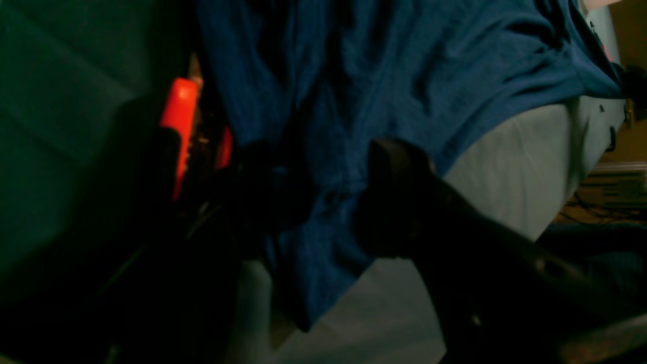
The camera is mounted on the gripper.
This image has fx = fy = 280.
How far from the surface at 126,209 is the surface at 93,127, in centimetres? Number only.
3.1
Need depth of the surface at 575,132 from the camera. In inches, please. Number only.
16.4
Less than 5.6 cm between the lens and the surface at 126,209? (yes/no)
No.
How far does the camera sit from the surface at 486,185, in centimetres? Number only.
26.5
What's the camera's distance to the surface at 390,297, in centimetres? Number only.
18.2
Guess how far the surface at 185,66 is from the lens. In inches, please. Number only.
4.2
